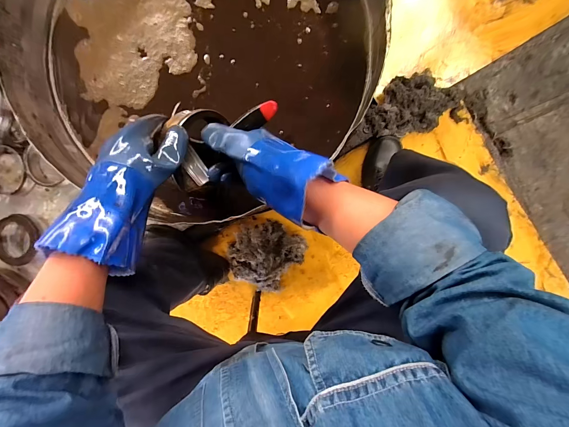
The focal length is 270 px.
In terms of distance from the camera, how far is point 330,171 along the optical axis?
291 millimetres

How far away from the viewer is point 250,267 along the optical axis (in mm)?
733

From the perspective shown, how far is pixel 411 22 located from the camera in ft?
2.309

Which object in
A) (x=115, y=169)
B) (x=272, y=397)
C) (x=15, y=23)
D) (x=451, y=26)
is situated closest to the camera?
(x=272, y=397)

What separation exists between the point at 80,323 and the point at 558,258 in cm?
89.6

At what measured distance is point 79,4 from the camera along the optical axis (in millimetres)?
453

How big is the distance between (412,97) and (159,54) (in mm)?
553

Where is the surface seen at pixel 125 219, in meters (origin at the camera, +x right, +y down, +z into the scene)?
(-0.172, 0.007, 0.295)

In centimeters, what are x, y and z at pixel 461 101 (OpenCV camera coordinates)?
(43.3, -27.4, 66.3)

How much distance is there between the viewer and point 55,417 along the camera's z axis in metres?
0.219

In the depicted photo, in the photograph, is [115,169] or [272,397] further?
[115,169]

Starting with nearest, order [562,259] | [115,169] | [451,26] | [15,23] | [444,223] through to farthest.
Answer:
[444,223] → [115,169] → [15,23] → [562,259] → [451,26]

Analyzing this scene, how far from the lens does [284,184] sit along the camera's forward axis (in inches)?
11.44

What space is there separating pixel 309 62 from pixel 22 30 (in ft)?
1.468

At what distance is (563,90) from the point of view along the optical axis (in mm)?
655

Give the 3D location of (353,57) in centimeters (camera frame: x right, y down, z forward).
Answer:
(11.1, -25.0, 43.6)

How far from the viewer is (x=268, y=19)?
44.2 cm

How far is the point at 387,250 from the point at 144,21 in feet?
1.720

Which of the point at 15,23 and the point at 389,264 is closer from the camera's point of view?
the point at 389,264

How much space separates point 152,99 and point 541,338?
1.836 feet

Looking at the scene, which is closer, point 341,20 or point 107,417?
point 107,417

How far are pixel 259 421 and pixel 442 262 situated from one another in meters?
0.192

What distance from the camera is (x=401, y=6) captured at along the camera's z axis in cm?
70.7
